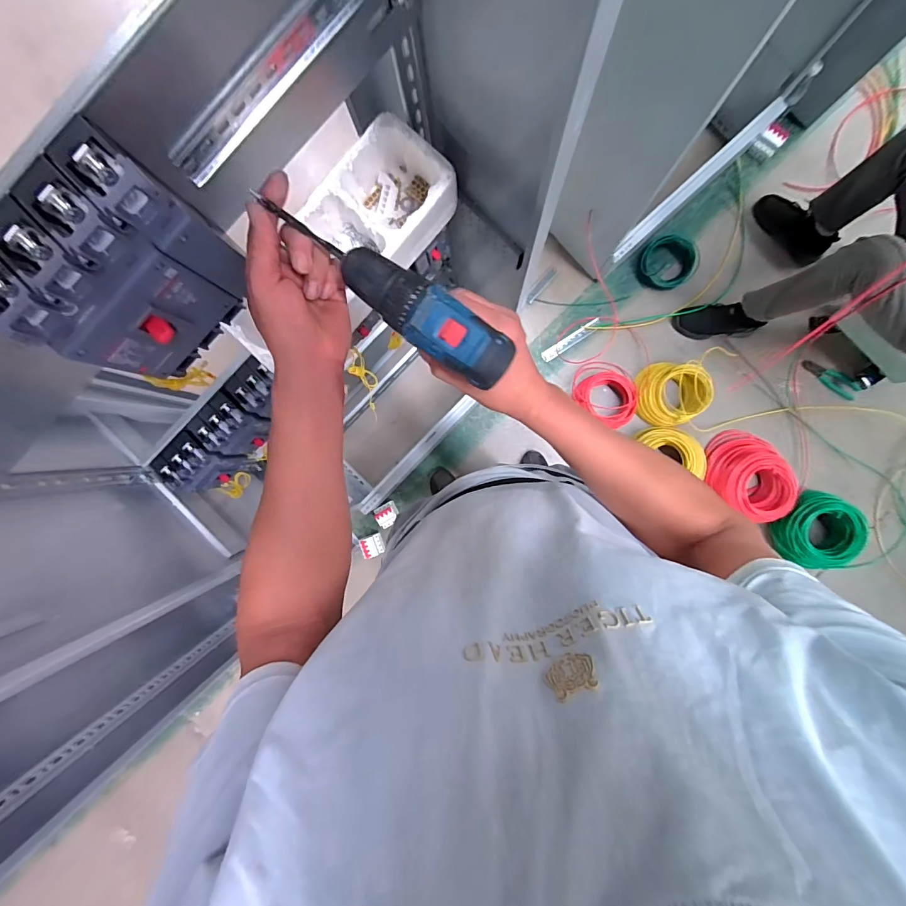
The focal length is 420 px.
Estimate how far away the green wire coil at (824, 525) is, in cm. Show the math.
Edges: (767, 529), (869, 529)
True size ≈ 35.3 cm
Size in pixels = 869 - 767 = 102 px
Distance from the camera = focal length * true size / size in pixels = 420 * 35.3 / 102 = 145.4 cm
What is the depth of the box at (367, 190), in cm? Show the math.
Edges: (431, 146), (341, 250)
True size ≈ 18.5 cm
Size in pixels = sqrt((431 - 341)^2 + (250 - 146)^2) = 138 px
Distance from the camera = focal length * true size / size in pixels = 420 * 18.5 / 138 = 56.3 cm
